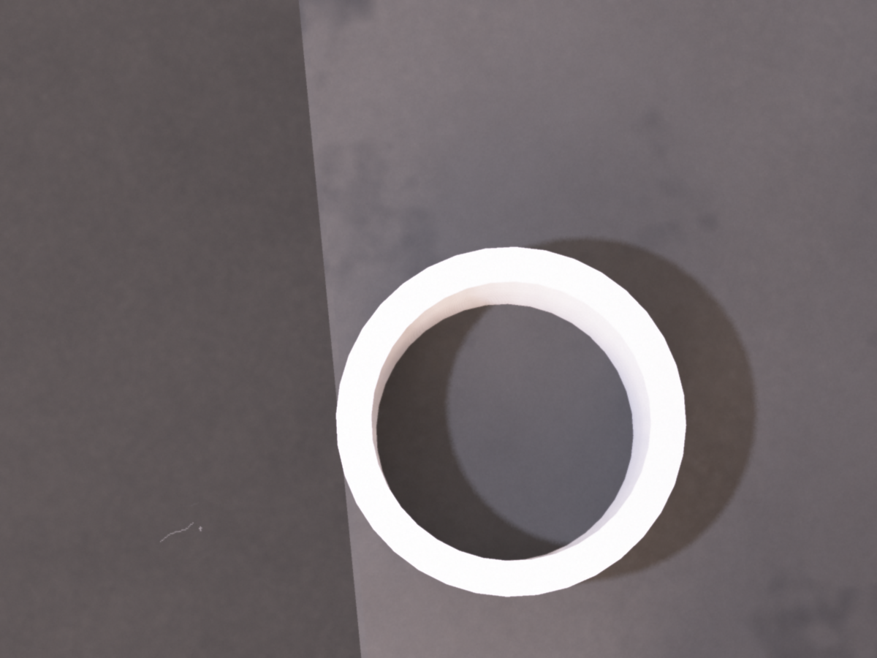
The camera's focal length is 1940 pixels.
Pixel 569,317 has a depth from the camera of 57 cm.
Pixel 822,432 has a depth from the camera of 57 cm.
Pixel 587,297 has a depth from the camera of 53 cm.
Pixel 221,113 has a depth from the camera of 122 cm.
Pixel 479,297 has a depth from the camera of 56 cm.
